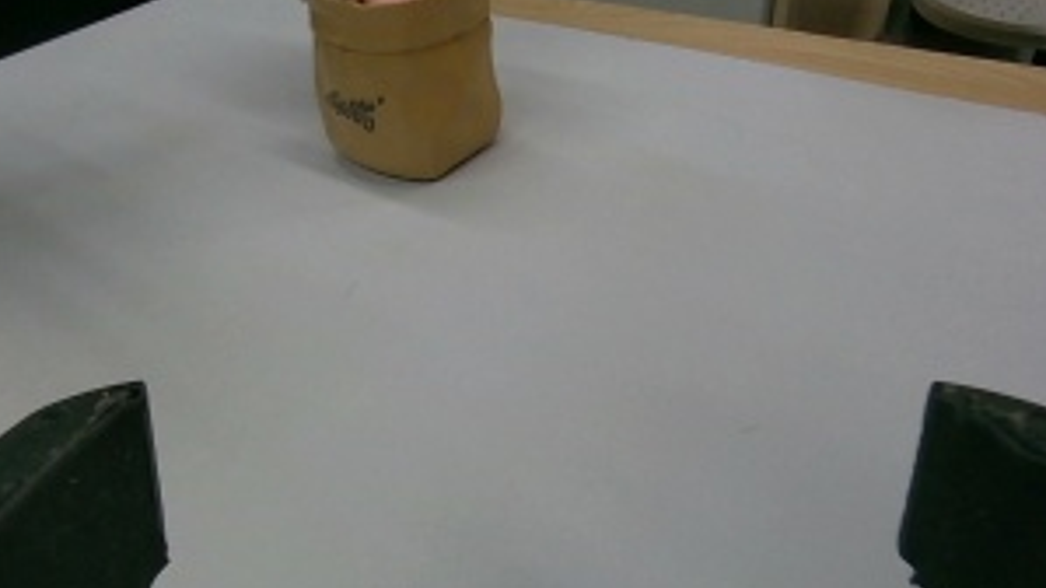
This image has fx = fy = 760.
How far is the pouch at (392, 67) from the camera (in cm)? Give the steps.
Actual size ≈ 7.6 cm
Edge pixels: (316, 77), (493, 55)
Size in the image = sqrt((493 - 316)^2 + (77 - 55)^2) = 178 px
Depth = focal length * actual size / size in the image = 760 * 7.6 / 178 = 32.4 cm
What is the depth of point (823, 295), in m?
0.24
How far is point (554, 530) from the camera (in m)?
0.19
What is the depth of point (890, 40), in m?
1.77
